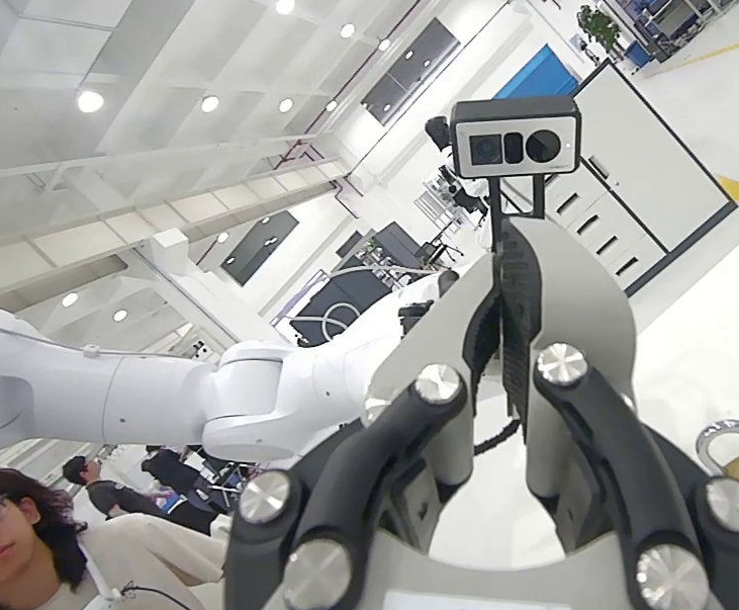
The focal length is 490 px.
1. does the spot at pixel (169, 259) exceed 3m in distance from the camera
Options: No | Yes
Yes
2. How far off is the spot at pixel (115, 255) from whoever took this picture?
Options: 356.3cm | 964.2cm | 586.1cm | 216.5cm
586.1cm
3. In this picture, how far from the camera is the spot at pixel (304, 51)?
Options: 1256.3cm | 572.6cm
572.6cm
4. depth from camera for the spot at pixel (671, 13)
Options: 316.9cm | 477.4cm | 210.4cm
477.4cm
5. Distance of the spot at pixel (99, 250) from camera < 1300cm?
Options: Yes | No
Yes
